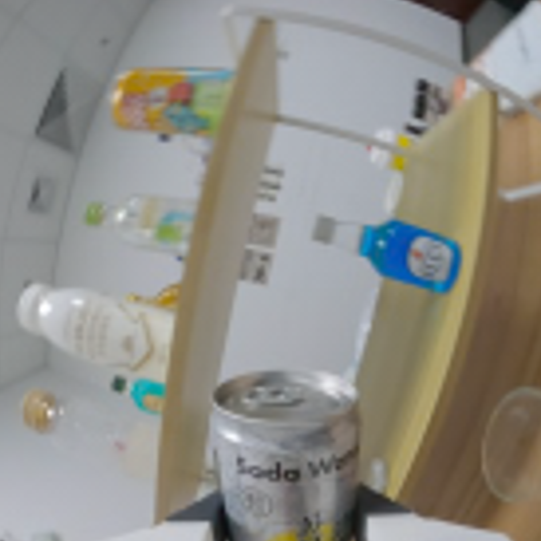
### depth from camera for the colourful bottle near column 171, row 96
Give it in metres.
Looks like 0.209 m.

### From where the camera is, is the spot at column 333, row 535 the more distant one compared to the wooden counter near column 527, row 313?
no

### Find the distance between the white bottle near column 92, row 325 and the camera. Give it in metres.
0.216 m.

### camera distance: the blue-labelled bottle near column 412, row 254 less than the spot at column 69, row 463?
yes

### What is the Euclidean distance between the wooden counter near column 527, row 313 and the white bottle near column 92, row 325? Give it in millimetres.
Close to 415 mm.

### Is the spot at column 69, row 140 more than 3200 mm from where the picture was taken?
no

